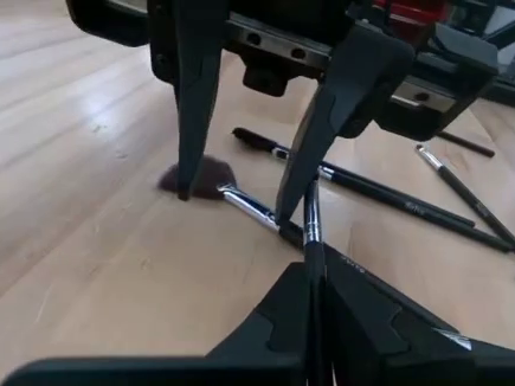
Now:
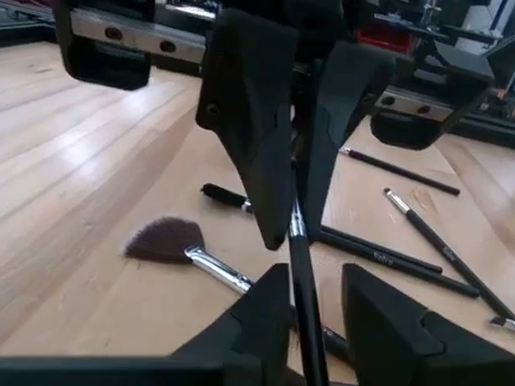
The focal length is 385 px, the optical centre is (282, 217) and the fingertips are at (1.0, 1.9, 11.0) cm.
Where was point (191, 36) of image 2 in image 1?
out of view
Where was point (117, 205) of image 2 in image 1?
[149, 141]
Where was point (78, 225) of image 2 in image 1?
[112, 157]
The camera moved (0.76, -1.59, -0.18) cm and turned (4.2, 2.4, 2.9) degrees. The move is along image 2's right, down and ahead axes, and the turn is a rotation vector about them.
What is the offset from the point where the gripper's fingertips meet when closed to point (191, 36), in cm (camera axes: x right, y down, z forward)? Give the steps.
In image 1: out of view, so can't triangulate
Estimated depth ~ 15.0 cm
Right of the camera = (x - centre x) * depth / focal length = (191 - 282) * 15.0 / 385 = -3.5 cm
Down from the camera = (y - centre y) * depth / focal length = (36 - 217) * 15.0 / 385 = -7.1 cm
From the fingertips = (right, down, depth) - fingertips = (-3.5, -7.1, 15.0) - (1.0, 1.9, 11.0) = (-4.5, -9.0, 4.0) cm
Between the fingers? no
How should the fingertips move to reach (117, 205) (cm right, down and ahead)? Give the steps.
In image 1: (149, 141)
Lens distortion: small
With the camera's turn undone = (149, 141) rotated by (-4.2, -2.4, -2.9) degrees = (129, 176)
Disparity in y = 176 - 205 = -29 px
Pixels from centre = 176 - 217 = -41 px
Depth = (focal length * move down - pixels from centre * move ahead) / disparity = (385 * (-1.59) - (-41) * (-0.18)) / (-29) = (-612.15 - 7.38) / (-29) = -619.53 / (-29) = 21.4 cm
Right of the camera = (x - centre x) * depth / focal length = (117 - 282) * 21.4 / 385 = -9.2 cm
Down from the camera = (y - centre y) * depth / focal length = (205 - 217) * 21.4 / 385 = -0.7 cm
From the fingertips = (right, down, depth) - fingertips = (-9.2, -0.7, 21.4) - (1.0, 1.9, 11.0) = (-10.2, -2.6, 10.4) cm
Between the fingers? no
